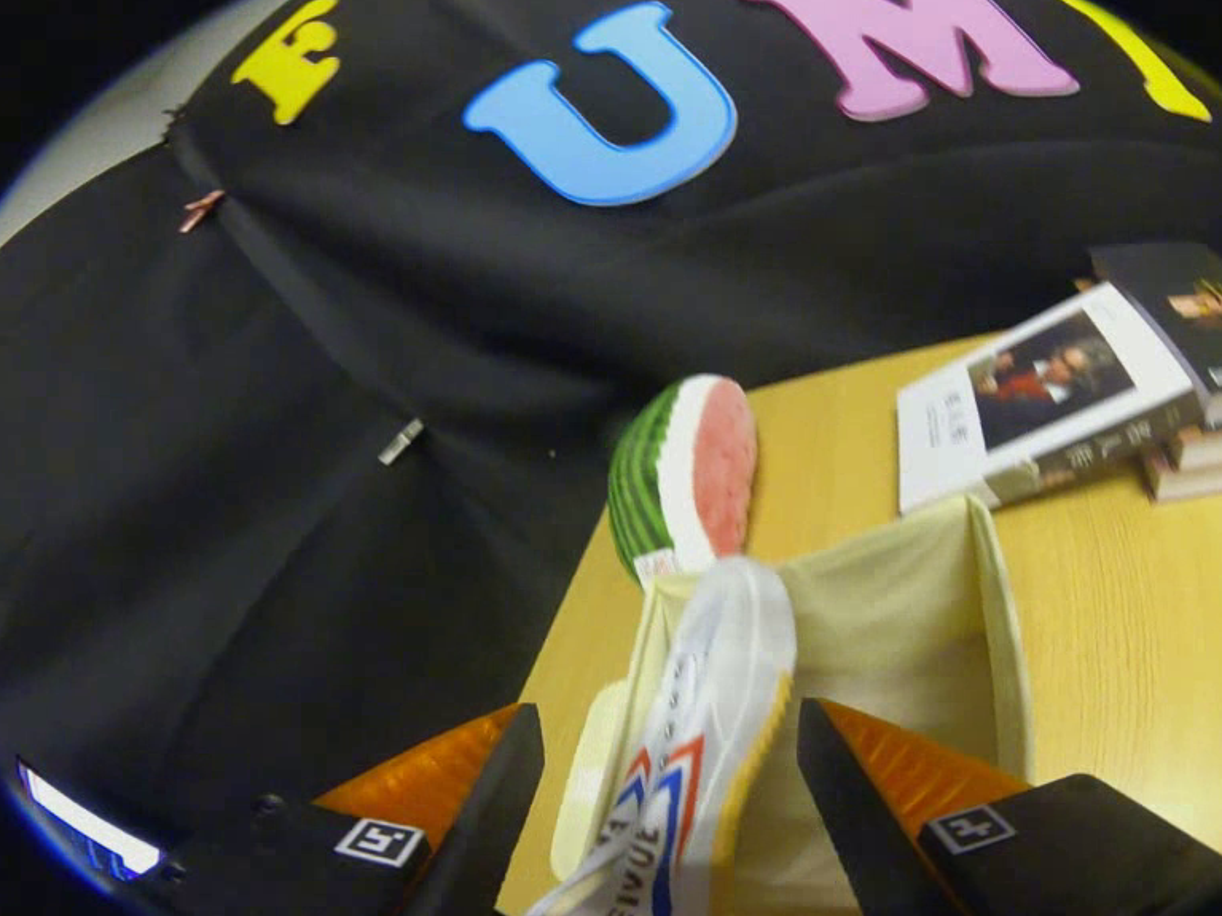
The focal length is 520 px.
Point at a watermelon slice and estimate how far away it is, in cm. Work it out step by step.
Pixel: (684, 475)
Endpoints: (609, 482), (752, 482)
Apparent size = 752 - 609 = 143 px
Actual size ≈ 15.0 cm
Distance from the camera = focal length * actual size / apparent size = 520 * 15.0 / 143 = 54.5 cm
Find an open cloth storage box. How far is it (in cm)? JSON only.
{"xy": [913, 631], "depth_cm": 30.6}
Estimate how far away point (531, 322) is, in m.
0.769
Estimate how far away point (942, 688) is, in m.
0.312
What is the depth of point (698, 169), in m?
0.545
